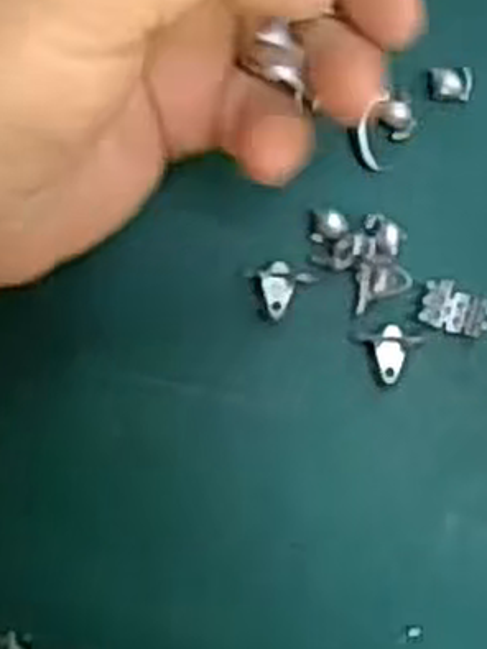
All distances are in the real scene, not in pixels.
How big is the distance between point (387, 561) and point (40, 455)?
0.286ft

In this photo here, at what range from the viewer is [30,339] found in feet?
0.978

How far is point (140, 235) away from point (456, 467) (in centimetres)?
9.5

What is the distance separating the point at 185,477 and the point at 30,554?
0.040 metres

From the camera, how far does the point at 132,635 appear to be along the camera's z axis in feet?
0.981

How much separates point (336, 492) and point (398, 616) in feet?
0.111

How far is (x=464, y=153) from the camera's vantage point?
30.6 centimetres

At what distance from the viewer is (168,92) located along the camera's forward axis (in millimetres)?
254

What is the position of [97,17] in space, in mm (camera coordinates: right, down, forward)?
(-23, -48, 192)

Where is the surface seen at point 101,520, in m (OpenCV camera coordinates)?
(-0.034, 0.047, 0.300)

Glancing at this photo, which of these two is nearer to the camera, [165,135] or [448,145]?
[165,135]

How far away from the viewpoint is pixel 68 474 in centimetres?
30.0

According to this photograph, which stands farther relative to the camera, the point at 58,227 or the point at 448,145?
the point at 448,145

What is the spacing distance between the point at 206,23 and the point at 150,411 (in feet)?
0.319

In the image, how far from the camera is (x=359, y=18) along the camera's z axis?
9.46 inches

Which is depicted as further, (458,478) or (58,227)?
(458,478)

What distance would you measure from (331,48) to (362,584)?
13.1 cm

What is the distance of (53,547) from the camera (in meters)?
0.300

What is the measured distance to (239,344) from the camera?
301 mm

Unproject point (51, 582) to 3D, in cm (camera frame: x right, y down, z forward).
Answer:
(-4.5, 6.1, 30.0)

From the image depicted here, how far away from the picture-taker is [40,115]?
20.1 centimetres
